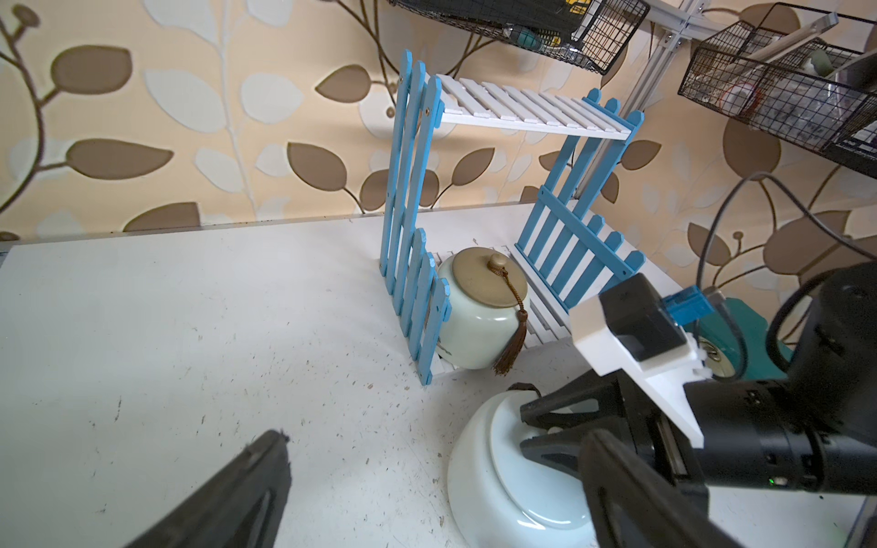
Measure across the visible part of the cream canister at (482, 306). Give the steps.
Real size ≈ 14.5 cm
Endpoints: (482, 368), (483, 247)
Apparent size = √((483 − 482)² + (368 − 247)²) = 121 px
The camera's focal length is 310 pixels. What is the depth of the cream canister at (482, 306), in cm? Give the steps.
Distance = focal length × real size ÷ apparent size = 310 × 14.5 ÷ 121 = 37.1 cm
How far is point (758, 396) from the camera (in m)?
0.19
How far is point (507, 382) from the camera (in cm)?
42.3
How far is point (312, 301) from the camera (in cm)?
43.6
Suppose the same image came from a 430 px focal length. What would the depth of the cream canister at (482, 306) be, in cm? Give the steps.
Distance = focal length × real size ÷ apparent size = 430 × 14.5 ÷ 121 = 51.5 cm
